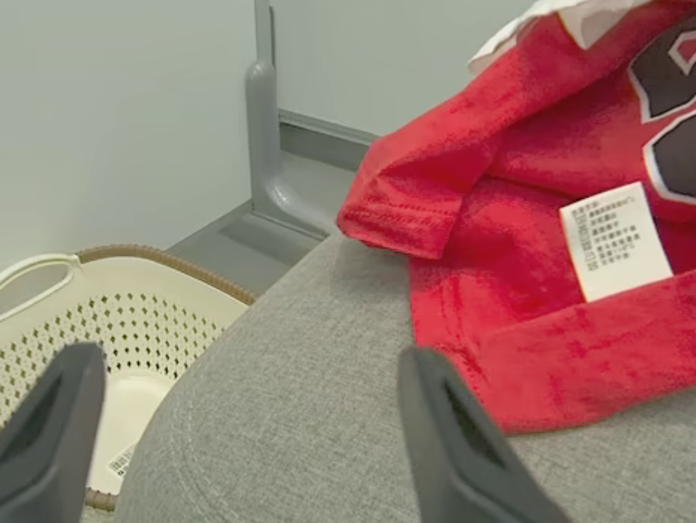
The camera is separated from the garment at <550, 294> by 26.1 centimeters.
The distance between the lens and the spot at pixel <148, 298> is 69.8 centimeters.
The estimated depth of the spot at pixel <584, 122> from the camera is 27.8 centimeters.
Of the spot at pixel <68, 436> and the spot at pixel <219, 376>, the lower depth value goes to the spot at pixel <68, 436>.
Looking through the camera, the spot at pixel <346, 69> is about 108.3 centimeters away.
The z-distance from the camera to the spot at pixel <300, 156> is 120.4 centimeters.
